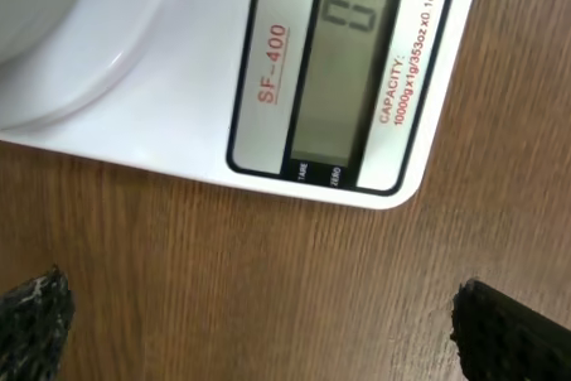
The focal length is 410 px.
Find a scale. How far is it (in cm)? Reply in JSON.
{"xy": [242, 64], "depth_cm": 11.9}
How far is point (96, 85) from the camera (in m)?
0.110
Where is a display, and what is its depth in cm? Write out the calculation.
Position in the image: (352, 13)
Opposite edges: (307, 68), (368, 80)
Size in pixels = sqrt((368 - 307)^2 + (80 - 68)^2) = 62 px
True size: about 1.8 cm
Distance = focal length * true size / size in pixels = 410 * 1.8 / 62 = 11.9 cm
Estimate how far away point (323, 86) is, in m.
0.121
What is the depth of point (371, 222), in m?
0.150
